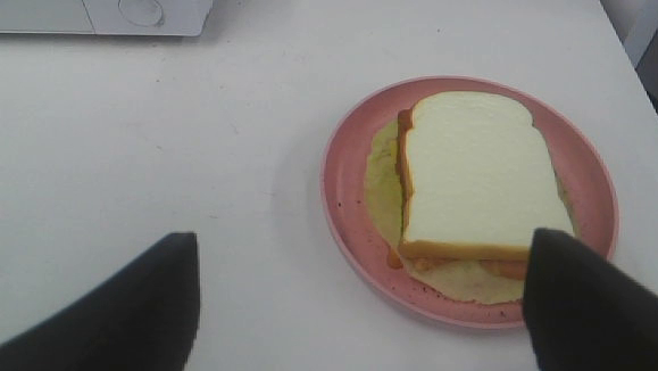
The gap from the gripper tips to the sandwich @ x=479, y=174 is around 11 inches.
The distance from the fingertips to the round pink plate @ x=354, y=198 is 12 inches.
